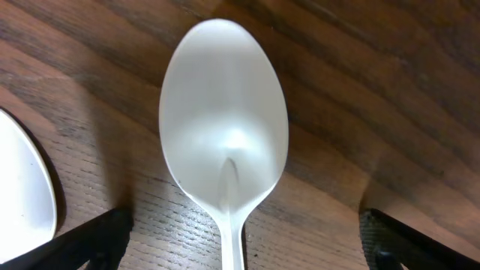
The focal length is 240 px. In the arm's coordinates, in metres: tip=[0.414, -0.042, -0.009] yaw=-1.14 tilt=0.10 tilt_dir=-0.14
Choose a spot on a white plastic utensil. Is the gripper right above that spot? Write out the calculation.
White plastic utensil: pixel (223, 122)
Spot straight below the gripper: (239, 221)
Gap right in the image ≈ -0.005 m
Gap up in the image ≈ 0.043 m
Image right, in the arm's axes = (cos(yaw), sin(yaw)) = (cos(-1.14), sin(-1.14)) = (0.418, -0.909)
Image up, in the arm's axes = (-sin(yaw), cos(yaw)) = (0.909, 0.418)
Move = gap right × image right + gap up × image up = -0.005 × (0.418, -0.909) + 0.043 × (0.909, 0.418) = (0.037, 0.023) m
New position = tip + move = (0.414, -0.042) + (0.037, 0.023) = (0.451, -0.019) m
Length of the move = √(0.037² + 0.023²) = 0.044 m
Lined up (within 0.02 m)? 0.044 ≥ 0.02, so no
